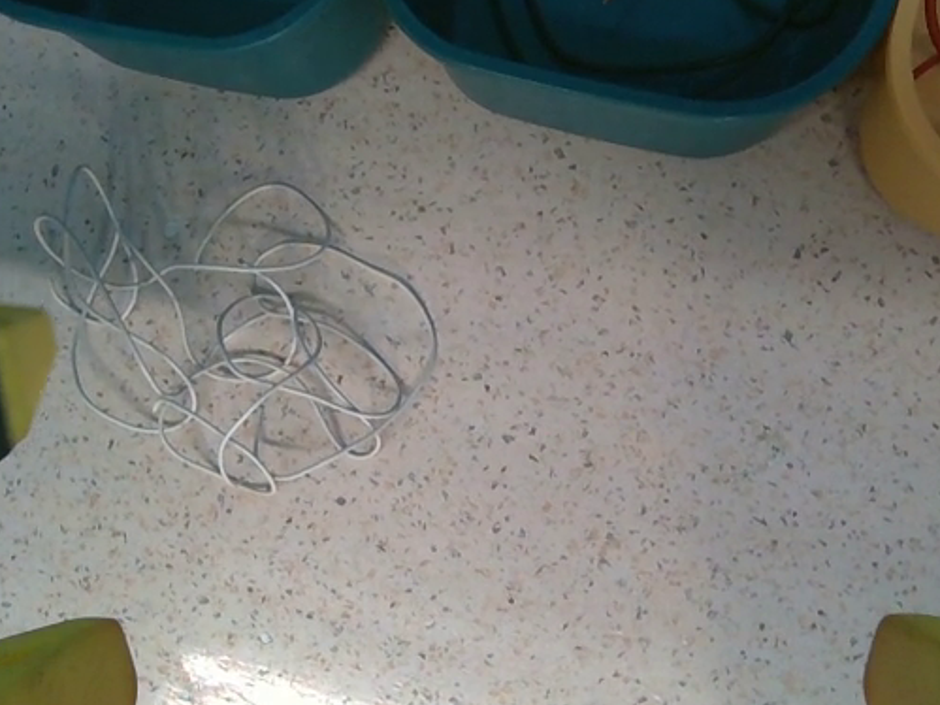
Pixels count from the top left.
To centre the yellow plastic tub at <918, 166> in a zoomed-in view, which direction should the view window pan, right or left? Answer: right
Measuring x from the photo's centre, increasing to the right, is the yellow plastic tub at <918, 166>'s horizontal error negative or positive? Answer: positive
